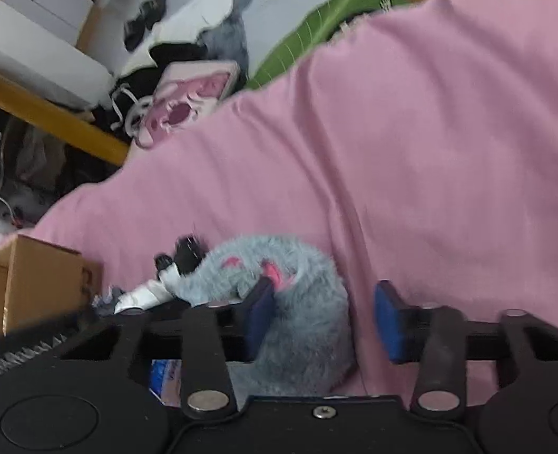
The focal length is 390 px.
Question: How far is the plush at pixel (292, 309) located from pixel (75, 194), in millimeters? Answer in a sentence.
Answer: Measured in 3D, the distance from the plush at pixel (292, 309) to pixel (75, 194) is 443 mm.

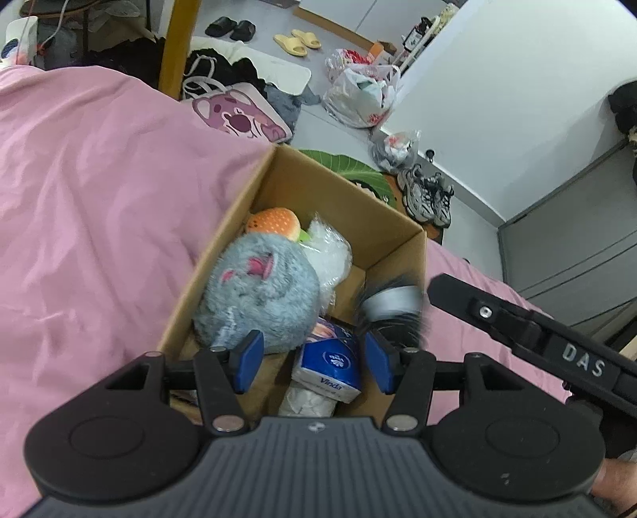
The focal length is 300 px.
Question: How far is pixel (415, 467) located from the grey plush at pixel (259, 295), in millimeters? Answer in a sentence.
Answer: Measured in 3D, the distance from pixel (415, 467) to the grey plush at pixel (259, 295) is 150 mm.

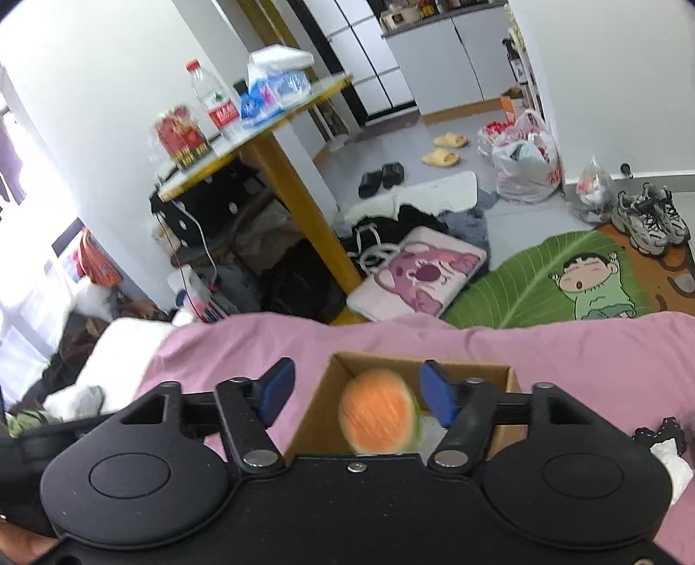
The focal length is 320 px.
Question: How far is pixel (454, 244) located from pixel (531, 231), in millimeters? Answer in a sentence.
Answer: Measured in 3D, the distance from pixel (454, 244) to pixel (531, 231) is 293 mm.

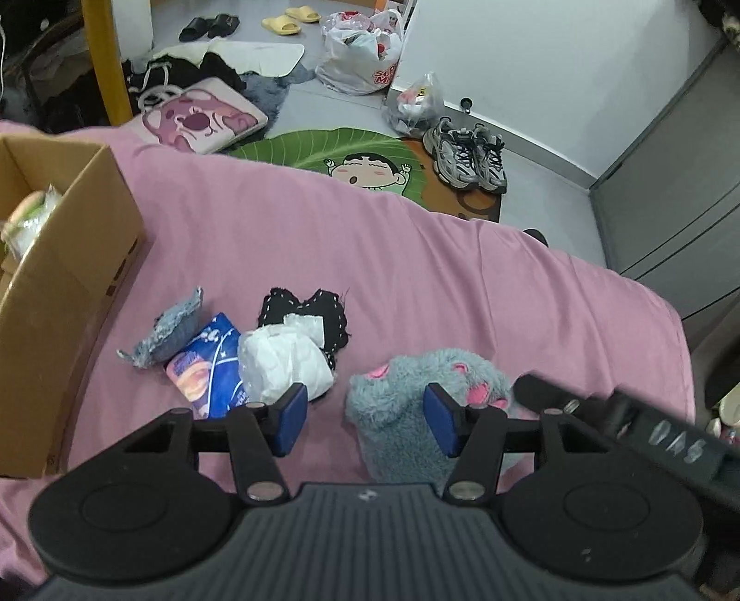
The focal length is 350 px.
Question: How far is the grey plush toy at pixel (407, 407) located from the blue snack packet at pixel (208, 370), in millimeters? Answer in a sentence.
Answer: Measured in 3D, the distance from the grey plush toy at pixel (407, 407) to the blue snack packet at pixel (208, 370) is 110 mm.

